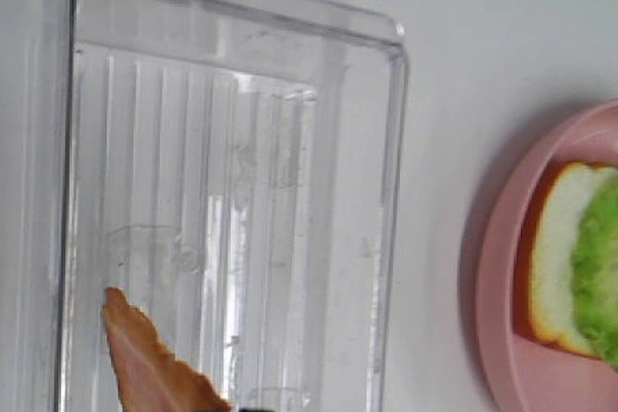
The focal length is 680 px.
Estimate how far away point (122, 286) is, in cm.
27.3
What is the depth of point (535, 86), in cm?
37.3
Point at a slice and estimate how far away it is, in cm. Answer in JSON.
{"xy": [550, 283], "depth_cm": 35.0}
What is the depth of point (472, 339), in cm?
36.5
